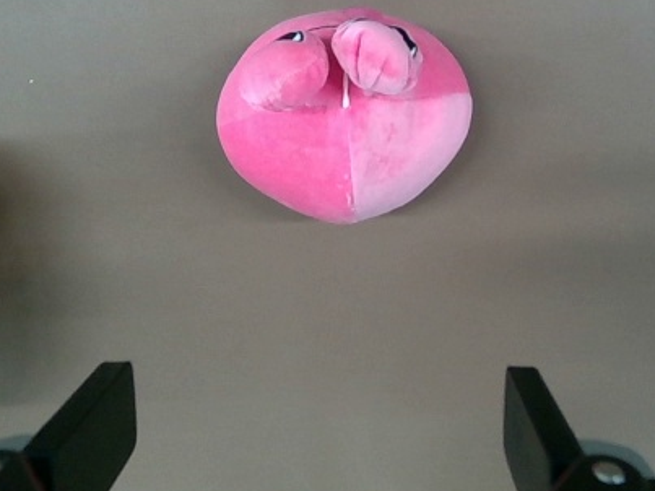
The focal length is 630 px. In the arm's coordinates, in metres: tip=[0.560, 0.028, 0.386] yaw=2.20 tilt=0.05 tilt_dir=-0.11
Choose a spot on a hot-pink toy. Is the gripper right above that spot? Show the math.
Hot-pink toy: pixel (343, 111)
Going straight down, the gripper lands at: (360, 185)
Offset right in the picture ≈ -0.009 m
Offset up in the picture ≈ 0.050 m
Picture right, in the arm's axes = (cos(yaw), sin(yaw)) = (cos(2.20), sin(2.20)) = (-0.589, 0.808)
Picture up, in the arm's axes = (-sin(yaw), cos(yaw)) = (-0.808, -0.589)
Move = offset right · picture right + offset up · picture up = -0.009 · (-0.589, 0.808) + 0.050 · (-0.808, -0.589) = (-0.035, -0.037) m
New position = tip + move = (0.560, 0.028) + (-0.035, -0.037) = (0.525, -0.009) m
Distance to move = √((-0.035)² + (-0.037)²) = 0.051 m
Lined up (within 0.02 m)? 0.051 ≥ 0.02, so no
